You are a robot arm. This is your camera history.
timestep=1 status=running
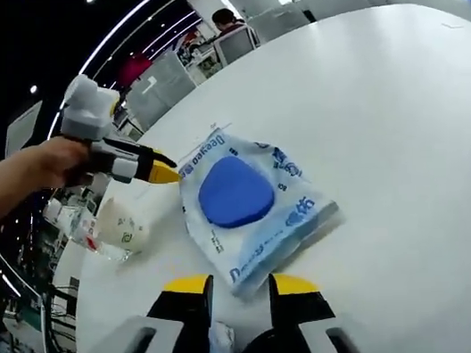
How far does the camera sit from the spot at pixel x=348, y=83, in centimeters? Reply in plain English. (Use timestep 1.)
The spot at pixel x=348, y=83 lies at roughly 22.7 cm from the camera.

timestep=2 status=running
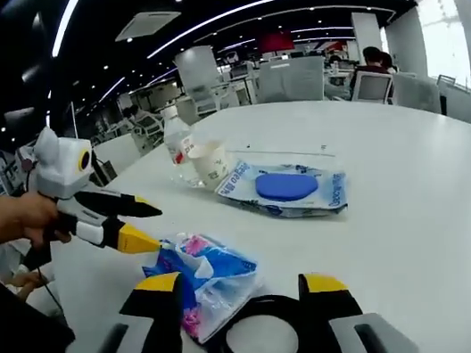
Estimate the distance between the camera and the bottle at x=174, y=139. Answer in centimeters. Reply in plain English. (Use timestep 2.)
The camera is separated from the bottle at x=174, y=139 by 35.4 cm.

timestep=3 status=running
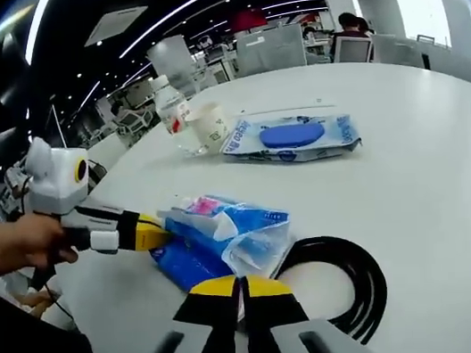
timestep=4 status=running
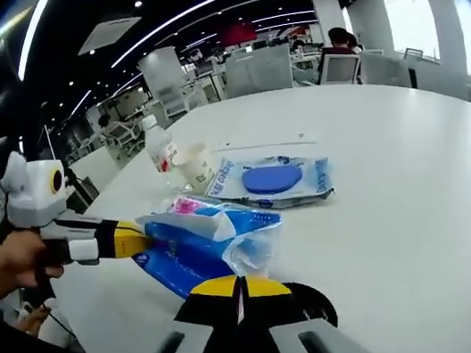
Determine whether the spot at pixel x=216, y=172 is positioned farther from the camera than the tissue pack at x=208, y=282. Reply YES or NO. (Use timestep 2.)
YES

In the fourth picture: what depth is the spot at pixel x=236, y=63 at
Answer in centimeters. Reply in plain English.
The z-distance from the camera to the spot at pixel x=236, y=63 is 108.2 cm.

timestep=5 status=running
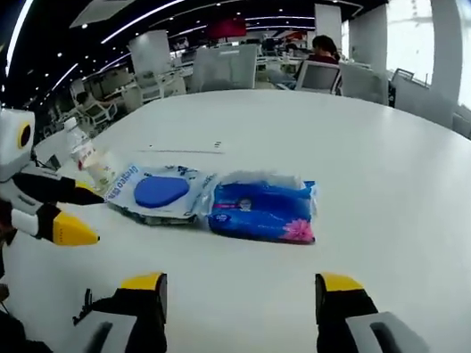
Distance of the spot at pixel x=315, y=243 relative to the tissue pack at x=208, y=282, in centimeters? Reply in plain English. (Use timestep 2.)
The Euclidean distance from the tissue pack at x=208, y=282 to the spot at pixel x=315, y=243 measures 14.4 cm.

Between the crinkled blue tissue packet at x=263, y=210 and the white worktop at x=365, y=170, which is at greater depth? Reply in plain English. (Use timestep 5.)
For the crinkled blue tissue packet at x=263, y=210 versus the white worktop at x=365, y=170, the deeper object is the white worktop.

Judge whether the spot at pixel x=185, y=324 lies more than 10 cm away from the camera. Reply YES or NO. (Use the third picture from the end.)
NO

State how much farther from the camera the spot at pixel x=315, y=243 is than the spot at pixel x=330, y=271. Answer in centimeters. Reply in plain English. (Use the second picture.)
Depth-wise, the spot at pixel x=315, y=243 exceeds the spot at pixel x=330, y=271 by 3.9 cm.

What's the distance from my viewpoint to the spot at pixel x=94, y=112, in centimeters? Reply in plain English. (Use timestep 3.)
The picture puts the spot at pixel x=94, y=112 at a depth of 422.9 cm.

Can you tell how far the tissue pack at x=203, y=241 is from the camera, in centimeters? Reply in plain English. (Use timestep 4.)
The distance between the lens and the tissue pack at x=203, y=241 is 14.3 cm.

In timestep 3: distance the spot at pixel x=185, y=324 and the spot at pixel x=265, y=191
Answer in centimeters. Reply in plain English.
distance from the spot at pixel x=185, y=324 to the spot at pixel x=265, y=191 is roughly 19.6 cm

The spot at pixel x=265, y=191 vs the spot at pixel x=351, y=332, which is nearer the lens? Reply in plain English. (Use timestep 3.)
Looking at the spot at pixel x=265, y=191 and the spot at pixel x=351, y=332, the camera sits closer to the spot at pixel x=351, y=332.

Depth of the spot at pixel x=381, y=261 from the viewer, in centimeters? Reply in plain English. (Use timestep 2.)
From the look of it, the spot at pixel x=381, y=261 is 15.7 cm from the camera.

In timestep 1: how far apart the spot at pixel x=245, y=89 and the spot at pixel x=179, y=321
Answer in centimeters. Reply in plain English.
The segment joining the spot at pixel x=245, y=89 and the spot at pixel x=179, y=321 has a length of 46.5 cm.

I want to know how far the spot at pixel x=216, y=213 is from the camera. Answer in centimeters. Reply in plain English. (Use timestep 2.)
The range from the camera to the spot at pixel x=216, y=213 is 31.8 cm.

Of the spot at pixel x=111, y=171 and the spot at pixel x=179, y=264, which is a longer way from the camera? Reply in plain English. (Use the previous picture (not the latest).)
Out of the spot at pixel x=111, y=171 and the spot at pixel x=179, y=264, the one further from the camera is the spot at pixel x=111, y=171.

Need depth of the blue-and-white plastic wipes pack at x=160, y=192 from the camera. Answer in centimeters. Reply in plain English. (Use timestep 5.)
The distance from the camera to the blue-and-white plastic wipes pack at x=160, y=192 is 29.9 cm.

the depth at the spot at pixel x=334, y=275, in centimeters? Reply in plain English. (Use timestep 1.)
The distance between the camera and the spot at pixel x=334, y=275 comes out to 10.9 cm.

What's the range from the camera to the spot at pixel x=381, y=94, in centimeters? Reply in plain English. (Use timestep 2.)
The depth of the spot at pixel x=381, y=94 is 126.3 cm.

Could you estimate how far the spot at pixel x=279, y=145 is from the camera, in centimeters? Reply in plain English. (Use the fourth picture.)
Looking through the camera, the spot at pixel x=279, y=145 is about 44.6 cm away.

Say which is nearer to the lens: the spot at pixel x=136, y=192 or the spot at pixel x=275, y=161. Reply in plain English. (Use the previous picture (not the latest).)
Between the spot at pixel x=136, y=192 and the spot at pixel x=275, y=161, the one closer to the camera is the spot at pixel x=275, y=161.

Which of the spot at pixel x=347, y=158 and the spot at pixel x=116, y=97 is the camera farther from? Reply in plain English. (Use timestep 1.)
Measured from the camera, the farther of the spot at pixel x=347, y=158 and the spot at pixel x=116, y=97 is the spot at pixel x=116, y=97.

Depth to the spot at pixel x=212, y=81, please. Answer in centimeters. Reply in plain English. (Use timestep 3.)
In camera coordinates, the spot at pixel x=212, y=81 has a depth of 337.5 cm.

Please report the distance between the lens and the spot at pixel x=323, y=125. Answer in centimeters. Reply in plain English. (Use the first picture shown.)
The spot at pixel x=323, y=125 lies at roughly 20.8 cm from the camera.

